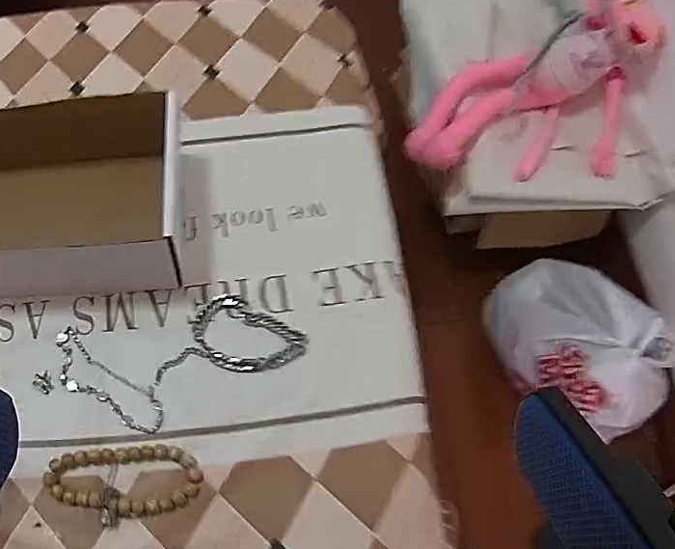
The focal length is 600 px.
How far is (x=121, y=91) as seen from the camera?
471 millimetres

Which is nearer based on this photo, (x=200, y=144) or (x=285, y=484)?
(x=285, y=484)

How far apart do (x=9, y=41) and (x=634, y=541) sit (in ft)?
1.993

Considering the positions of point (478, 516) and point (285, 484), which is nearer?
point (285, 484)

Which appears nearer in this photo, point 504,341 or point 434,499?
point 434,499

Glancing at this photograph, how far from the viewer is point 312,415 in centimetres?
37.6

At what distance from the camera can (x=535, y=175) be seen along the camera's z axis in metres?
0.796

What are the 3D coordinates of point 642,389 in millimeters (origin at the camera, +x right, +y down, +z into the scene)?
(418, 162, 726)

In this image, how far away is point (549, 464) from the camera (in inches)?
3.97

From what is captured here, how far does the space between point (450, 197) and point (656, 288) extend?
0.386 m

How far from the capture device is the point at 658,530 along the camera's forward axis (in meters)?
0.071

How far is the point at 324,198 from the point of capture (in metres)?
0.449

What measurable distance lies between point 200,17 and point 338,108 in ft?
0.559

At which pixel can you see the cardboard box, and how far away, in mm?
(55,183), 422 mm

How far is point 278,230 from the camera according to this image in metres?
0.432

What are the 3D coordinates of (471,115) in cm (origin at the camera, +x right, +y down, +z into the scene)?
(18.8, -21.6, 79.0)

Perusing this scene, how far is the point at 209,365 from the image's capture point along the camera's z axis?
1.250ft

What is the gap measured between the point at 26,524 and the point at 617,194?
82.5 cm
